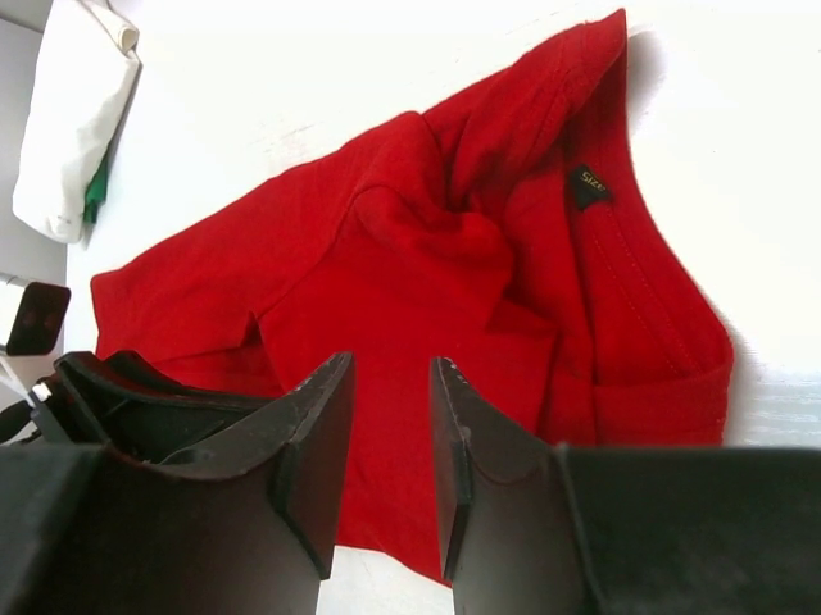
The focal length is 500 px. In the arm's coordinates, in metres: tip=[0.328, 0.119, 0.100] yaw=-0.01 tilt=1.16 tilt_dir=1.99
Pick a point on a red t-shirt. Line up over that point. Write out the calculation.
Red t-shirt: at (423, 269)
Spot straight below the gripper: (526, 370)
Offset right in the picture ≈ -0.023 m
Offset up in the picture ≈ 0.039 m
Picture right, in the arm's axes = (cos(yaw), sin(yaw)) = (cos(-0.01), sin(-0.01)) = (1.000, -0.010)
Picture up, in the arm's axes = (-sin(yaw), cos(yaw)) = (0.010, 1.000)
Move = offset right * picture right + offset up * picture up = -0.023 * (1.000, -0.010) + 0.039 * (0.010, 1.000) = (-0.023, 0.039) m
Goal = tip + move = (0.328, 0.119) + (-0.023, 0.039) = (0.305, 0.158) m
Distance to move = sqrt((-0.023)^2 + 0.039^2) = 0.045 m
Already lined up (within 0.02 m)? 0.045 >= 0.02, so no
